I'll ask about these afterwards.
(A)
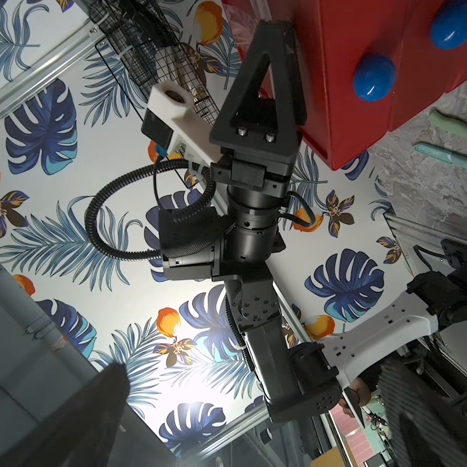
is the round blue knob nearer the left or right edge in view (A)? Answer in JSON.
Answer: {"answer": "right"}
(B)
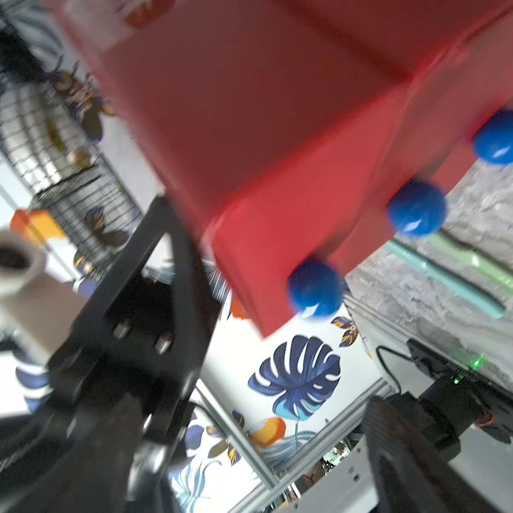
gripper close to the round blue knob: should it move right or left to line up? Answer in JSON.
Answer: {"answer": "right"}
